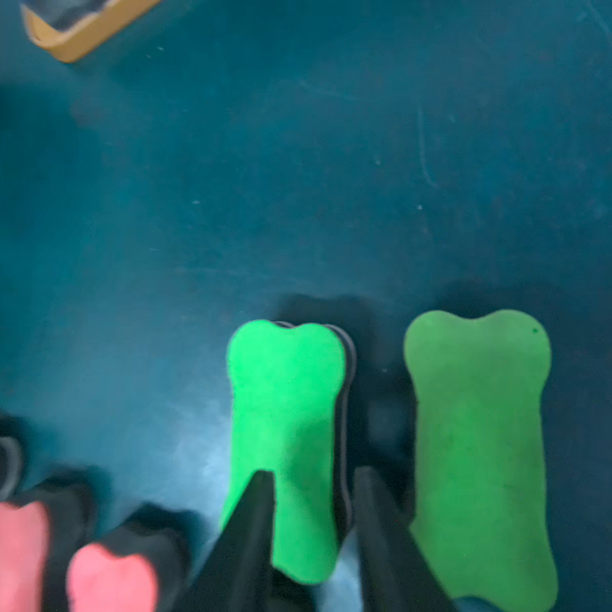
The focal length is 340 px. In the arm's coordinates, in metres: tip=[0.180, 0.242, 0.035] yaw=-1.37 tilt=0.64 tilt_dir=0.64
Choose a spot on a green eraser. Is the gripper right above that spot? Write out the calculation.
Green eraser: at (282, 403)
Going straight down, the gripper lands at: (318, 499)
Gap right in the image ~ -0.010 m
Gap up in the image ~ 0.025 m
Image right, in the arm's axes = (cos(yaw), sin(yaw)) = (cos(-1.37), sin(-1.37)) = (0.199, -0.980)
Image up, in the arm's axes = (-sin(yaw), cos(yaw)) = (0.980, 0.199)
Move = gap right * image right + gap up * image up = -0.010 * (0.199, -0.980) + 0.025 * (0.980, 0.199) = (0.023, 0.015) m
Target = tip + move = (0.180, 0.242) + (0.023, 0.015) = (0.203, 0.257) m
Distance to move = sqrt(0.023**2 + 0.015**2) = 0.027 m
Lined up (within 0.02 m)? 0.027 >= 0.02, so no
